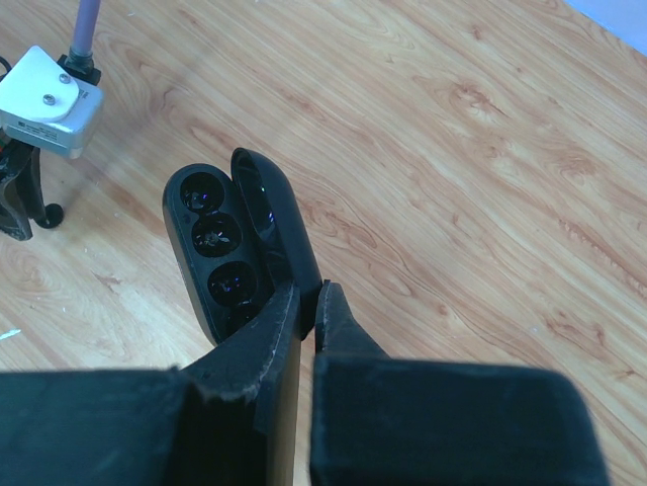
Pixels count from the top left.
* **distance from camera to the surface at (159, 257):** 0.386 m.
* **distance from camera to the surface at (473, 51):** 0.431 m.
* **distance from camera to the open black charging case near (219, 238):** 0.142 m.
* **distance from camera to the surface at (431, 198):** 0.402 m.
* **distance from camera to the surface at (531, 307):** 0.386 m.
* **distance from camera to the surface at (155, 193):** 0.397 m.
